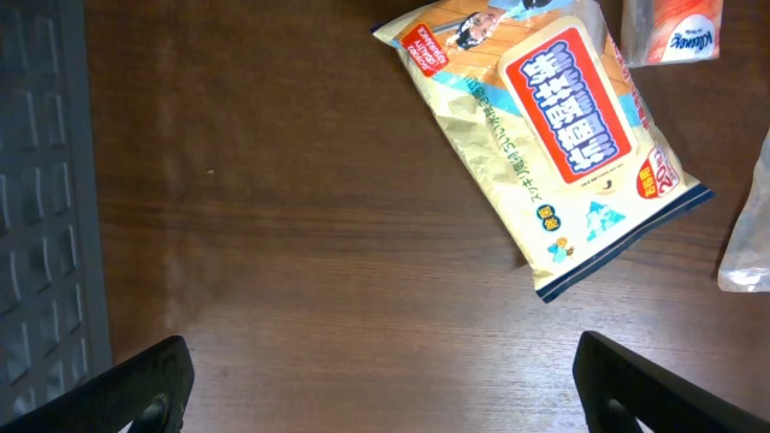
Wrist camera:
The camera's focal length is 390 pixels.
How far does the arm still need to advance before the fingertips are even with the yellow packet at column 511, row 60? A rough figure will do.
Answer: 18 cm.
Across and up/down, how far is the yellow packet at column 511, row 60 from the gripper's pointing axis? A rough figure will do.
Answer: Right: 8 cm, up: 5 cm.
